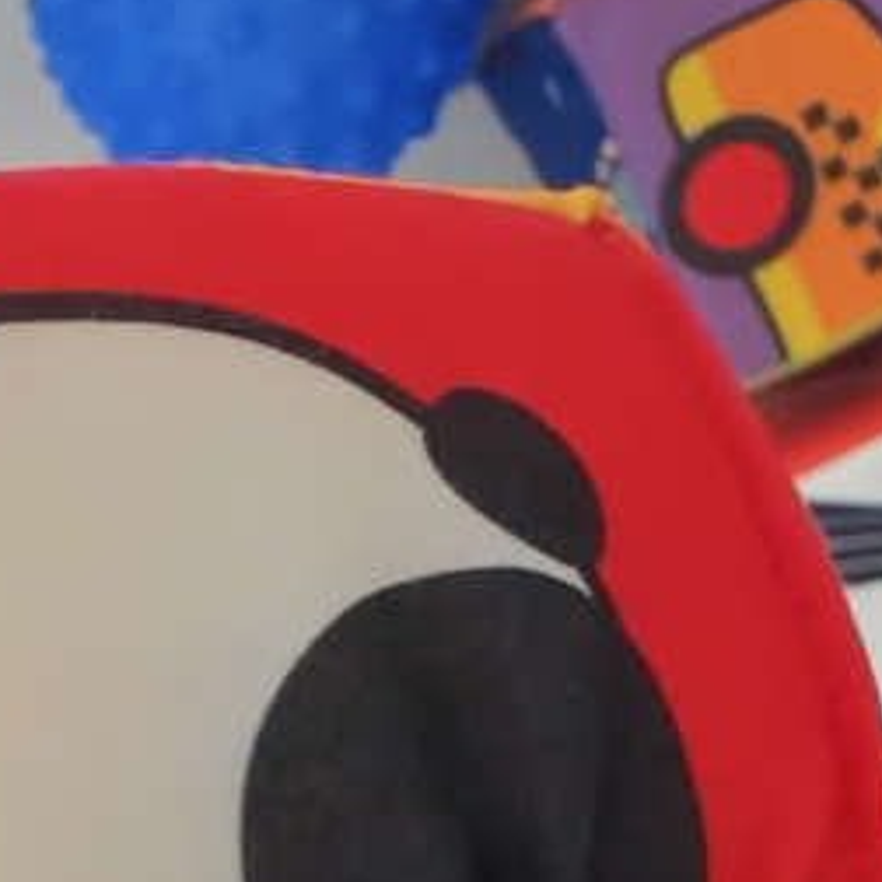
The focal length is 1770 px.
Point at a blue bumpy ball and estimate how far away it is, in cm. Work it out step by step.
Location: (232, 12)
Opposite edges: (33, 17), (484, 17)
Apparent size = 484 − 33 = 451 px
Physical size ≈ 8.7 cm
Depth = focal length × physical size ÷ apparent size = 1770 × 8.7 ÷ 451 = 34.1 cm
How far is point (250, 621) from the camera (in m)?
0.102
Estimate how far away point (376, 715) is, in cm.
10.3
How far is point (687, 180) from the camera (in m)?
0.309
